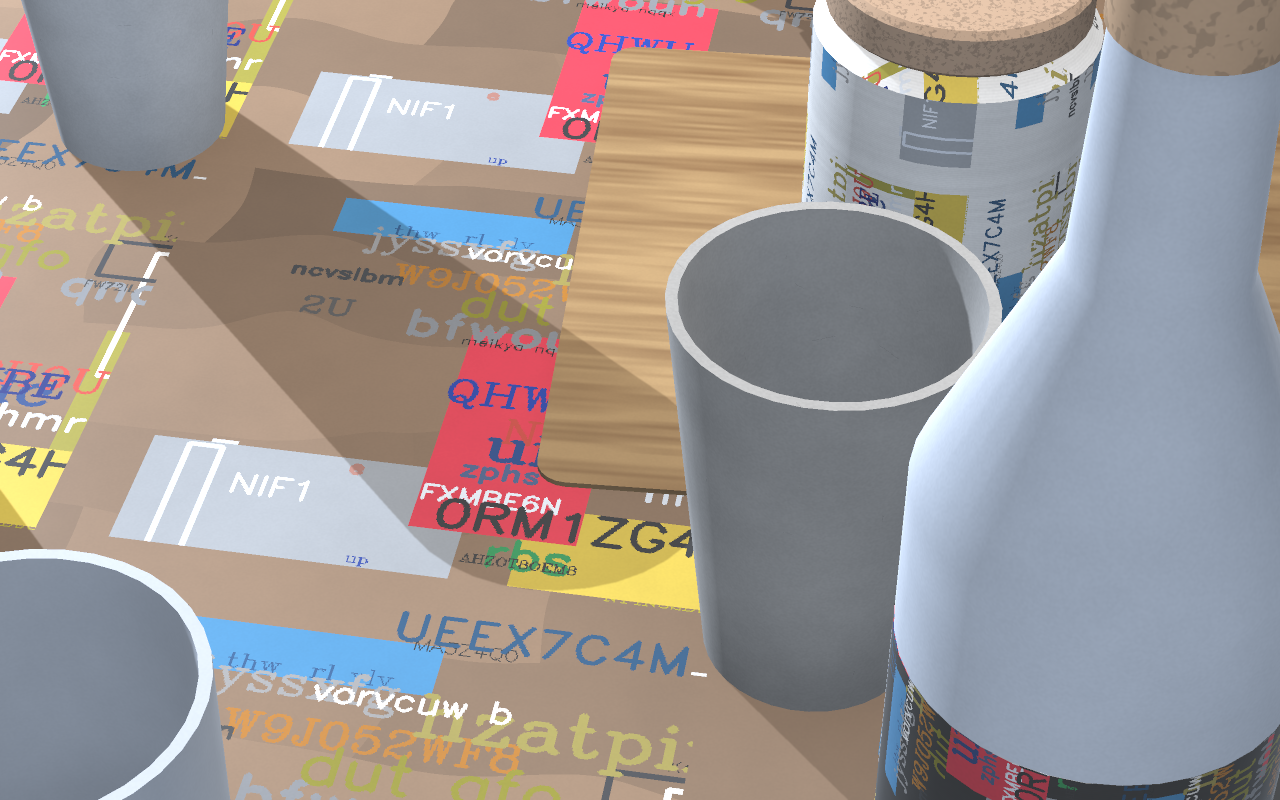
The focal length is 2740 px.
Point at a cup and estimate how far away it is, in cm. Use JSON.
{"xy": [812, 465], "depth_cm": 63.3}
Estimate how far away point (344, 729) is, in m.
0.694
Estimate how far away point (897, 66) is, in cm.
75.6
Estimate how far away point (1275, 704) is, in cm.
48.7
